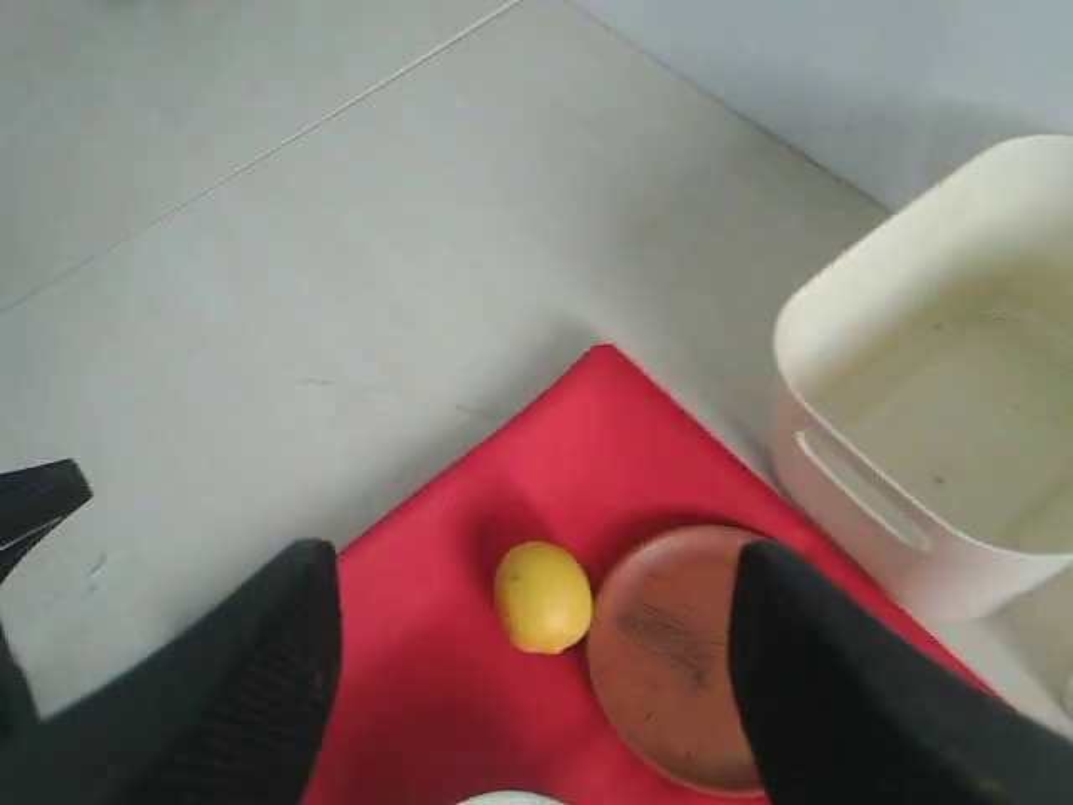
the lemon located at (540, 594) how wide
(Unit: centimeters) -> 5.7
Depth reading at the lemon located at (540, 594)? (Unit: centimeters) -> 47.3
